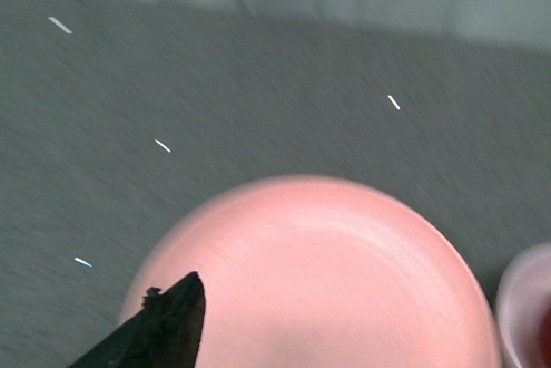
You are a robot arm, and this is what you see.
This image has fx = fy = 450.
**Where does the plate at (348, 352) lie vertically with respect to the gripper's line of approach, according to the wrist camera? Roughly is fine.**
Down: 16 centimeters

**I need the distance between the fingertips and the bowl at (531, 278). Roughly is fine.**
25 centimeters

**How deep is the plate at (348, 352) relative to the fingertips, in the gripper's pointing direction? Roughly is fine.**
12 centimeters

